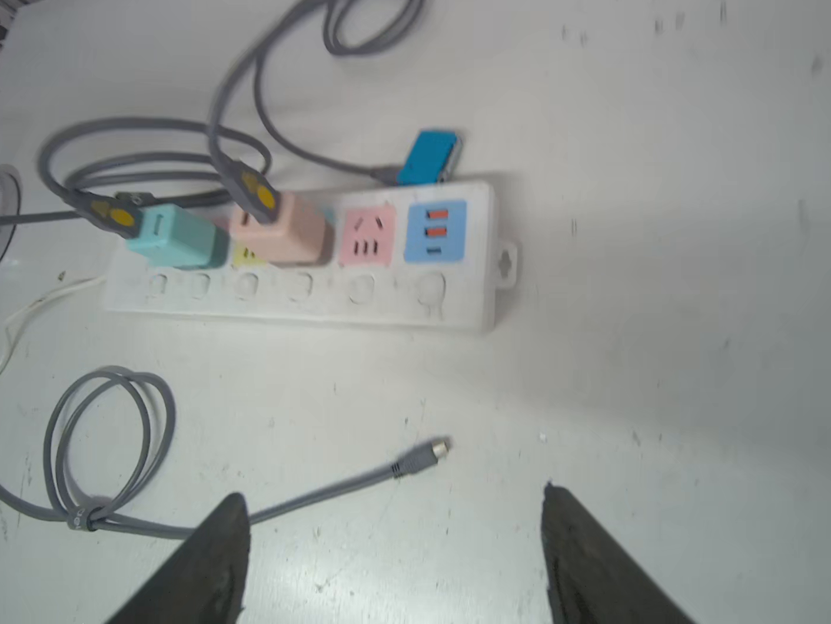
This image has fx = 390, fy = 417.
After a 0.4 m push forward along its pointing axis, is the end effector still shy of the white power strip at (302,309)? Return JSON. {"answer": false}
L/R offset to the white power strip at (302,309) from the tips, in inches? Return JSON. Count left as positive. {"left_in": 1.8}
